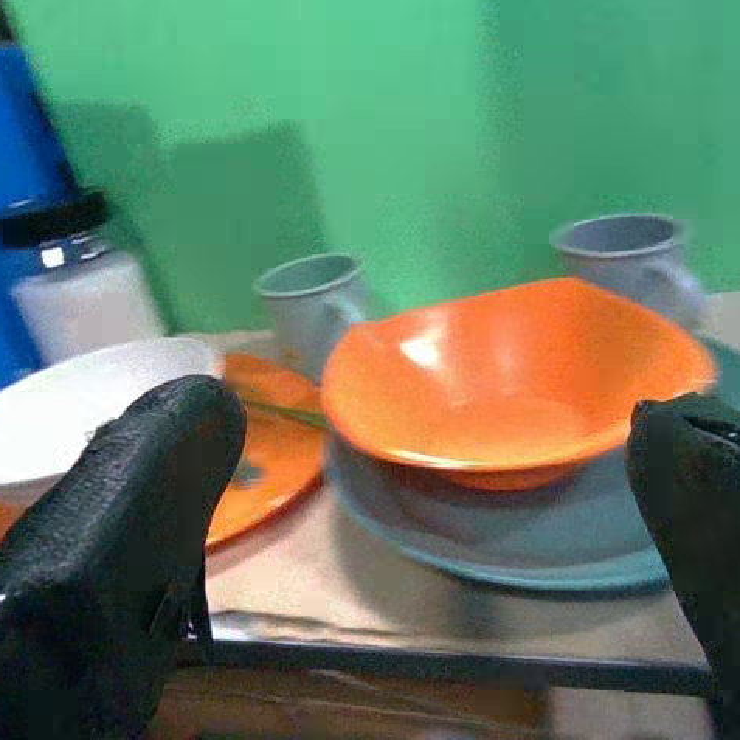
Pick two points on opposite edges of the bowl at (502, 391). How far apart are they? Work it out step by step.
Real span ≈ 17.7 cm
Edges: (337, 429), (703, 346)
Span in the image = √((703 − 337)² + (429 − 346)²) = 375 px
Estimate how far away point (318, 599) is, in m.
0.285
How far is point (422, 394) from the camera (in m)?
0.381
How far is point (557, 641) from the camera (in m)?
0.242
